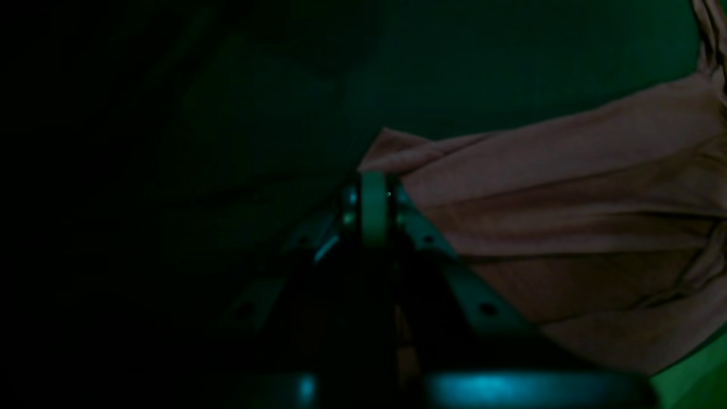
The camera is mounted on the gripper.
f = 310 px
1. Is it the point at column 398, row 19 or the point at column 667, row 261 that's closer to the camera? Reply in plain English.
The point at column 398, row 19 is in front.
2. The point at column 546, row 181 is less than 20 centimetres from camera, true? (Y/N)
N
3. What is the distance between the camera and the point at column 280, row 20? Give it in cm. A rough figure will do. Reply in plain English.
That's 24 centimetres.
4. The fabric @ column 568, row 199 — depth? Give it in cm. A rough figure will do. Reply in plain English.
It's roughly 26 centimetres from the lens.
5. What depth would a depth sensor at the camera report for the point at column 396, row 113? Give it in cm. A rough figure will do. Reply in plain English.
I'd estimate 25 centimetres.
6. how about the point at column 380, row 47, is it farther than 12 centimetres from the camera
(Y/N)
Y
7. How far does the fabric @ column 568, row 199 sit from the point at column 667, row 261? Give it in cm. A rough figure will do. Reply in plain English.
Best guess: 17 centimetres.
